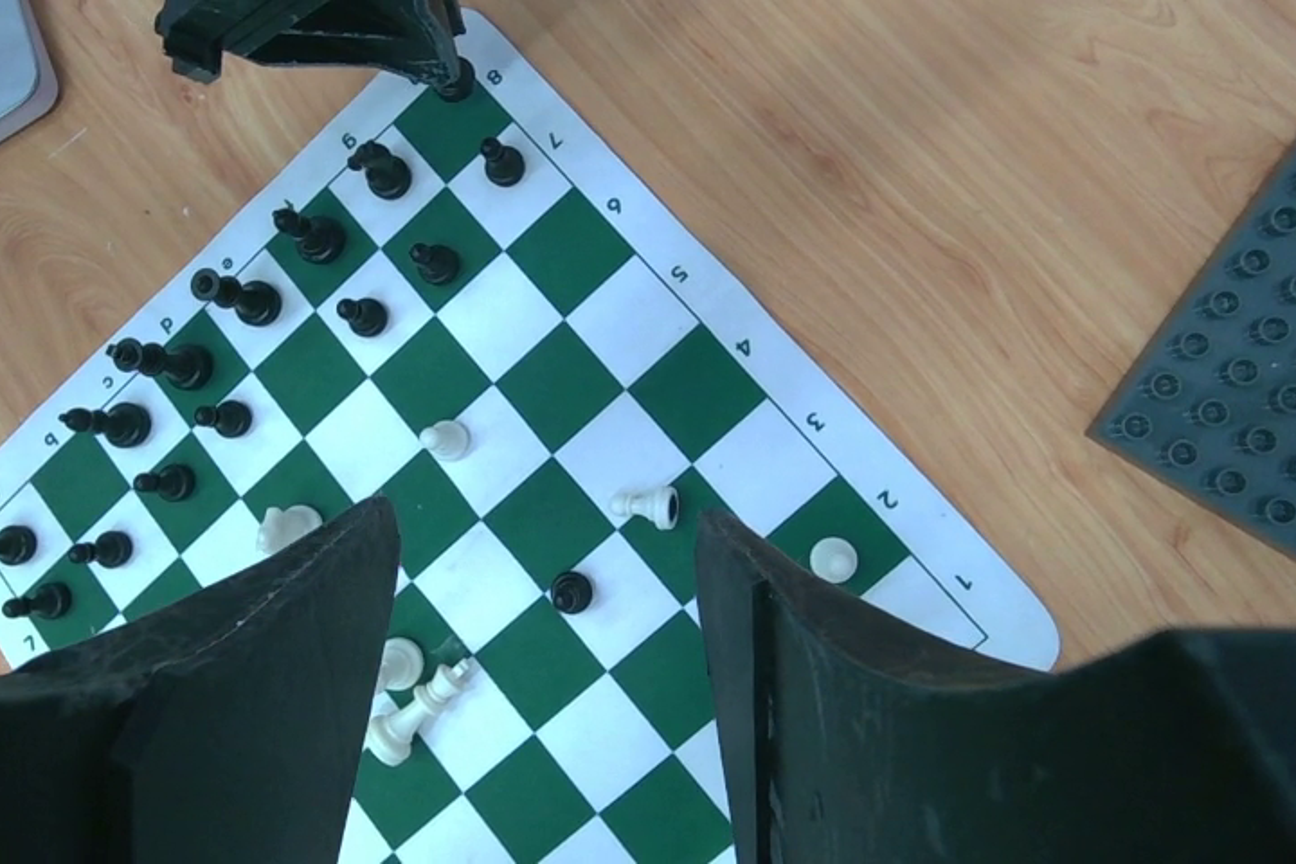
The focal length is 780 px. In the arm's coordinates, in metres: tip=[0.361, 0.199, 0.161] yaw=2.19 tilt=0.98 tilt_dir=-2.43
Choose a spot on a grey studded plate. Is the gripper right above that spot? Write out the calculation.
Grey studded plate: at (1259, 413)
Spot straight below the gripper: (615, 512)
Gap right in the picture ≈ 0.210 m
Gap up in the picture ≈ 0.031 m
Picture right, in the arm's axes = (cos(yaw), sin(yaw)) = (cos(2.19), sin(2.19)) = (-0.580, 0.814)
Picture up, in the arm's axes = (-sin(yaw), cos(yaw)) = (-0.814, -0.580)
Move = gap right × picture right + gap up × picture up = 0.210 × (-0.580, 0.814) + 0.031 × (-0.814, -0.580) = (-0.147, 0.153) m
New position = tip + move = (0.361, 0.199) + (-0.147, 0.153) = (0.214, 0.352) m
Distance to move = √((-0.147)² + 0.153²) = 0.212 m
Lined up (within 0.02 m)? 0.212 ≥ 0.02, so no
